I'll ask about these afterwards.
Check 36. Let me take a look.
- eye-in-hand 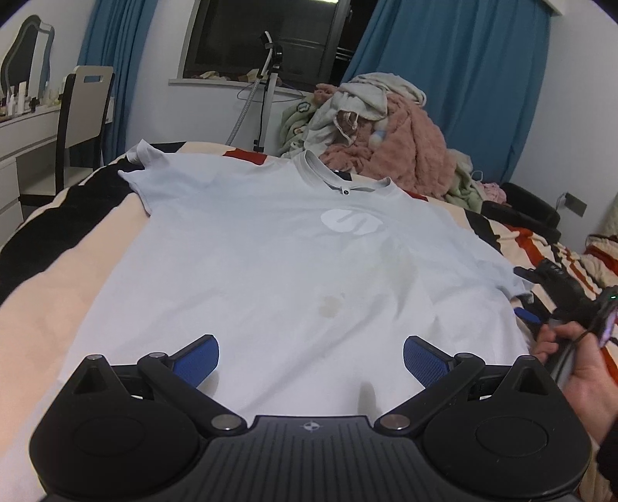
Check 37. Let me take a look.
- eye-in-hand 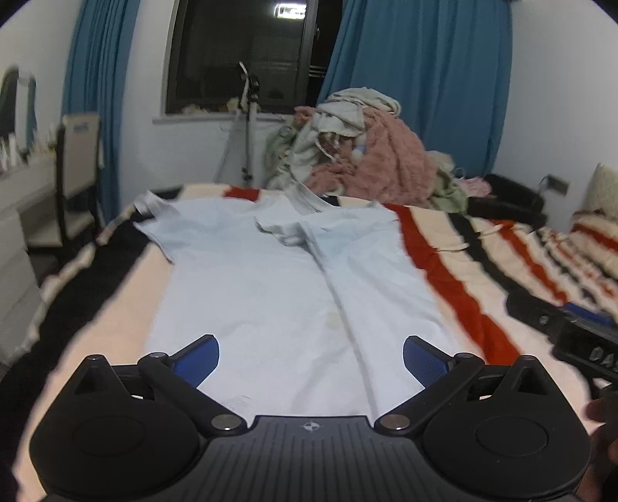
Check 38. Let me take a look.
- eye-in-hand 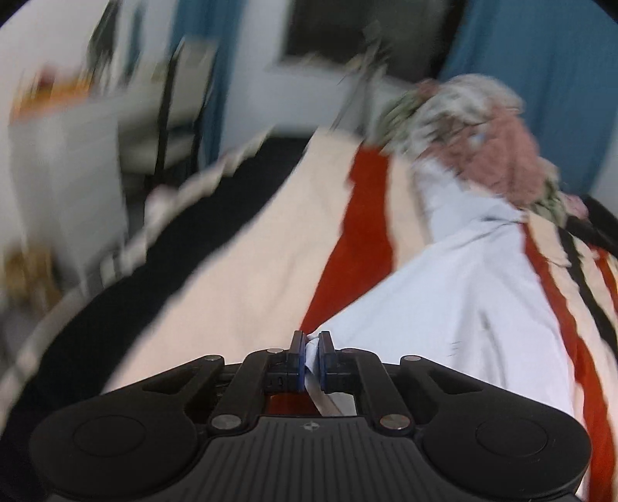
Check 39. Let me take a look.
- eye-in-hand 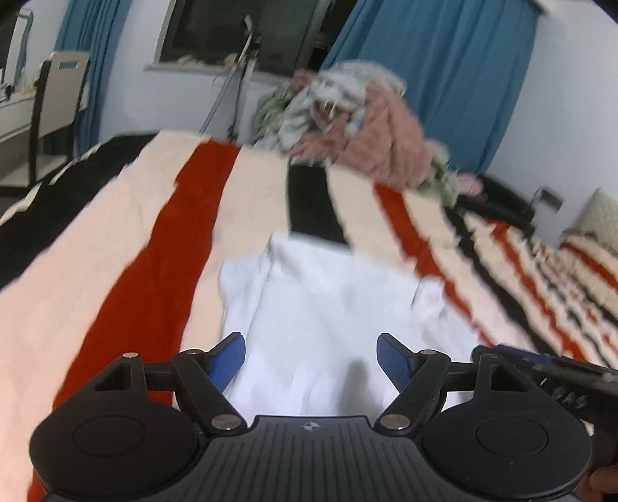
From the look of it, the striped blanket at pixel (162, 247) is two hundred eighty-nine millimetres from the camera.
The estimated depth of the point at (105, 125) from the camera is one thousand two hundred eighty millimetres.
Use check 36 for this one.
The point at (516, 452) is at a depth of forty-one millimetres.
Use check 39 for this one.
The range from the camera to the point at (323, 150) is one thousand one hundred sixty-eight millimetres.
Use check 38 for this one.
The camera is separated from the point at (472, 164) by one thousand twenty-nine millimetres.
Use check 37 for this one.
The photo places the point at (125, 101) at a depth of one thousand three hundred twenty millimetres.
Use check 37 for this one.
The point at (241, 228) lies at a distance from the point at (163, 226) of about one hundred fifty-one millimetres.
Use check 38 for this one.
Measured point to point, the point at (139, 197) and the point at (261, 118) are nine hundred twenty-seven millimetres apart.
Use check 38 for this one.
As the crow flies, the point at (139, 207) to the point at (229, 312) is one thousand five hundred eighty millimetres.
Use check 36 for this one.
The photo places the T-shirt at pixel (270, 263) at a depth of three hundred seventeen millimetres.
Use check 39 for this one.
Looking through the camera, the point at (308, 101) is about one thousand eighty-four millimetres away.
